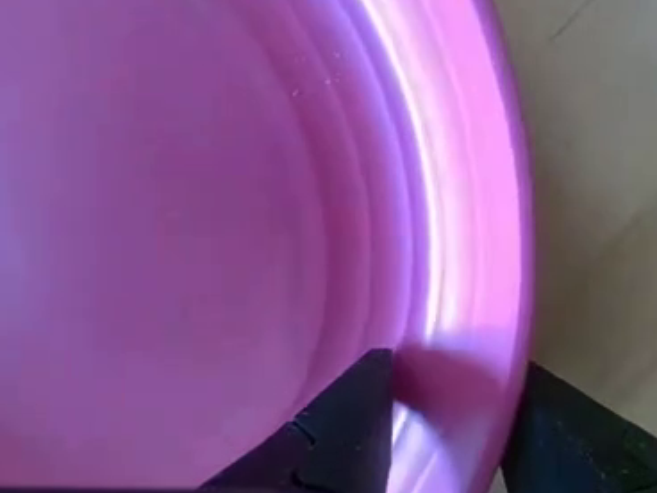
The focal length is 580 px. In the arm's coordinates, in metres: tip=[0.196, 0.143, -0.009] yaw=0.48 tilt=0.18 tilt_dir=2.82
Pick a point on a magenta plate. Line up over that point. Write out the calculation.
Magenta plate: at (143, 218)
Where the gripper would land: (450, 377)
Gap right in the image ≈ -0.059 m
Gap up in the image ≈ 0.030 m
Image right, in the arm's axes = (cos(yaw), sin(yaw)) = (cos(0.48), sin(0.48)) = (0.887, 0.462)
Image up, in the arm's axes = (-sin(yaw), cos(yaw)) = (-0.462, 0.887)
Move = gap right × image right + gap up × image up = -0.059 × (0.887, 0.462) + 0.030 × (-0.462, 0.887) = (-0.066, -0.001) m
Goal = tip + move = (0.196, 0.143) + (-0.066, -0.001) = (0.130, 0.142) m
Length of the move = √((-0.066)² + (-0.001)²) = 0.066 m
Already lined up (within 0.02 m)? 0.066 ≥ 0.02, so no
